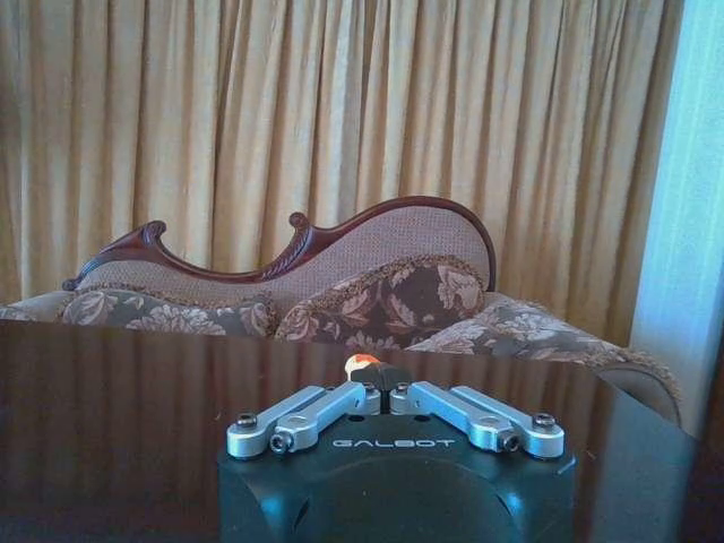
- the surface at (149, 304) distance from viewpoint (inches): 59.6
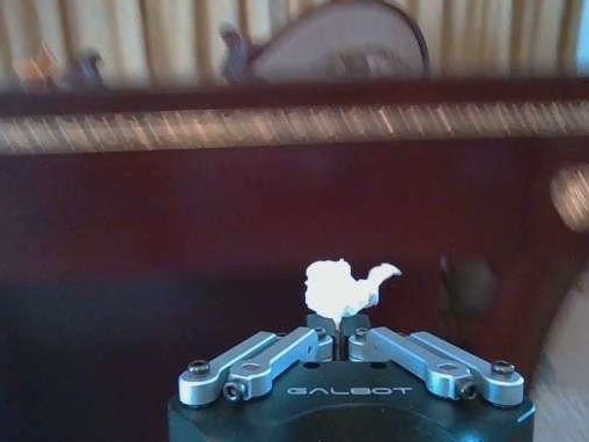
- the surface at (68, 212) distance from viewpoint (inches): 13.5
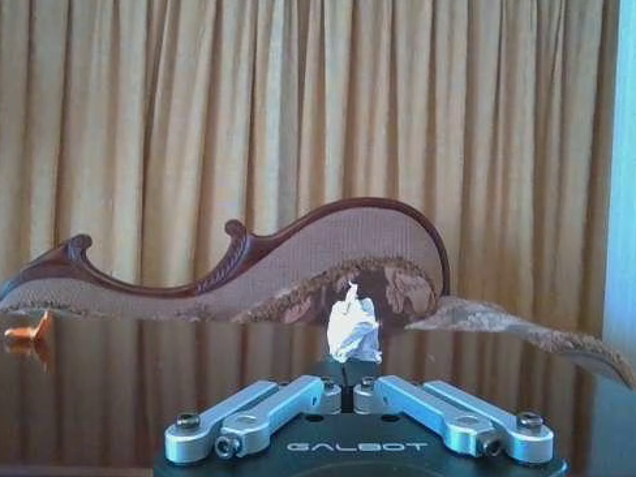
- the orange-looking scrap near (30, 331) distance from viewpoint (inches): 22.0
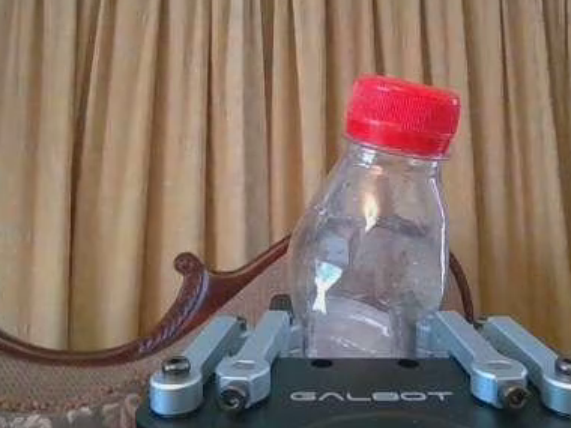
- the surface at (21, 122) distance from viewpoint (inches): 87.0
